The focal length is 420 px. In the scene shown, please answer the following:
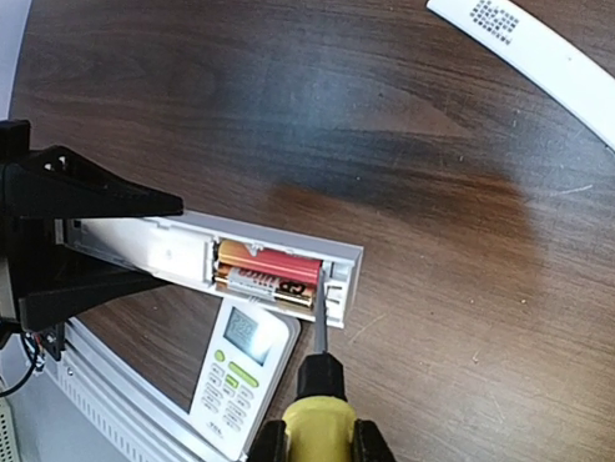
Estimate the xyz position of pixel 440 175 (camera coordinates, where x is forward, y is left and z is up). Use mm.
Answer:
(215, -70, 29)

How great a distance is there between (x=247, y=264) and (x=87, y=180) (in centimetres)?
8.7

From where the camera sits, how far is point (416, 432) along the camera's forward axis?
233 mm

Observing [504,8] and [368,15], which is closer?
[504,8]

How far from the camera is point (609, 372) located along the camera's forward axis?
0.174 m

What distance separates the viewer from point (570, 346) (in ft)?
0.608

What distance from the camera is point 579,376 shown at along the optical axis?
0.183 meters

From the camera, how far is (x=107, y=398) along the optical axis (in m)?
0.401

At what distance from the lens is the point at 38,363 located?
0.501 m

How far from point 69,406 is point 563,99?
60.1 centimetres

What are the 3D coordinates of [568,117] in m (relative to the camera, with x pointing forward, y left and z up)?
(0.177, -0.129, 0.055)

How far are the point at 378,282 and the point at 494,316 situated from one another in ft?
0.225

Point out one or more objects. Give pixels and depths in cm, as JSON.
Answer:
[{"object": "red battery", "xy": [275, 262], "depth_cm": 16.4}, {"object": "yellow-handled screwdriver", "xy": [317, 411], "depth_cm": 9.4}, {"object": "white curved cover", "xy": [550, 69], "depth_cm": 17.5}]

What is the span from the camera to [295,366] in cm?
27.3

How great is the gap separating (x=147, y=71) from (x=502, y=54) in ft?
0.913

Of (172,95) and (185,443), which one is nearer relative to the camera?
(172,95)

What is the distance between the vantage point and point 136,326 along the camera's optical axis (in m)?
0.361

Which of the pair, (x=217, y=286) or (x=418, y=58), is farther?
(x=418, y=58)
